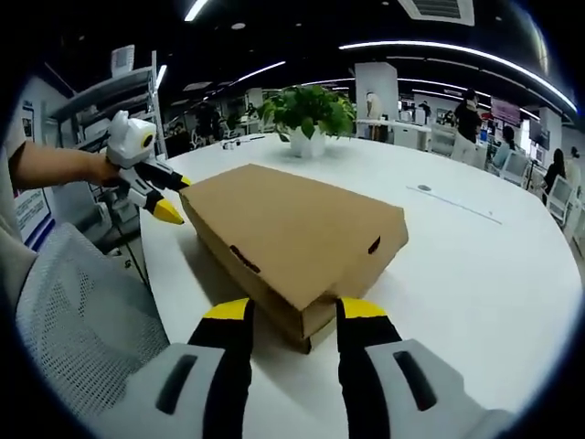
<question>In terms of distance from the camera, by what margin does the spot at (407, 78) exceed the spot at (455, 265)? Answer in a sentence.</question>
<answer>The depth of the spot at (407, 78) minus the depth of the spot at (455, 265) comes out to 3852 millimetres.</answer>
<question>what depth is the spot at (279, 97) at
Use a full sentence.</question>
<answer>Seen from the camera, the spot at (279, 97) lies at a depth of 610 millimetres.</answer>
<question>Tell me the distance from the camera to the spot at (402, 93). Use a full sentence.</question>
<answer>Along the camera's viewing axis, the spot at (402, 93) is 4613 millimetres out.</answer>
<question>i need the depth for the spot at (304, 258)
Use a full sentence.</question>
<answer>The camera is separated from the spot at (304, 258) by 132 millimetres.</answer>
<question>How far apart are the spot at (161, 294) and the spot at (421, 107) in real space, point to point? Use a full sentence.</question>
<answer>Taking depth into account, the spot at (161, 294) and the spot at (421, 107) are 5998 millimetres apart.</answer>
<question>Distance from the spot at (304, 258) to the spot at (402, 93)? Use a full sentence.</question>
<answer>The segment joining the spot at (402, 93) and the spot at (304, 258) has a length of 7003 millimetres.</answer>
